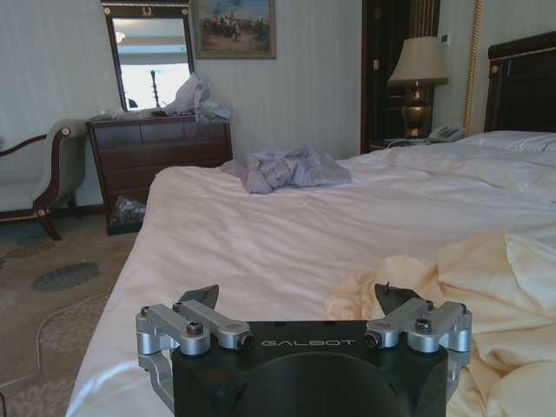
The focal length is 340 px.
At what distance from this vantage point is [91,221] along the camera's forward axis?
307.8 centimetres

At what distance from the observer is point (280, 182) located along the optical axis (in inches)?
45.31

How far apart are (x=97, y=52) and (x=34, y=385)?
2.819 m

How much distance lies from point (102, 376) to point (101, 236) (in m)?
2.616

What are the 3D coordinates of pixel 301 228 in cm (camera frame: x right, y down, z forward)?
(4.6, 3.3, 75.1)

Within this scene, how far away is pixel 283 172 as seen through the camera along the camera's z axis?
3.773 ft

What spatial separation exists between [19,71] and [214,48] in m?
1.674

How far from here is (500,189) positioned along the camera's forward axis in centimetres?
96.4

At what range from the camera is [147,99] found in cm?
318.1

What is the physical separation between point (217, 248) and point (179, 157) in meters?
2.495

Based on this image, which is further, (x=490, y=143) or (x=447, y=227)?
(x=490, y=143)

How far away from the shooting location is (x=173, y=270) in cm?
57.6

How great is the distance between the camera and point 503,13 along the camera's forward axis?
2099 millimetres

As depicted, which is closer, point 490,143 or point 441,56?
point 490,143

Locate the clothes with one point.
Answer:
(486, 287)

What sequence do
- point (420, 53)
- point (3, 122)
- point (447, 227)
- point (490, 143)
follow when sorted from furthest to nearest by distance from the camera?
point (3, 122) → point (420, 53) → point (490, 143) → point (447, 227)

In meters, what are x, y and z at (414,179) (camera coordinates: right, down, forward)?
(0.475, -0.118, 1.201)

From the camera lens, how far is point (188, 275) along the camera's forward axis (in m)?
0.560
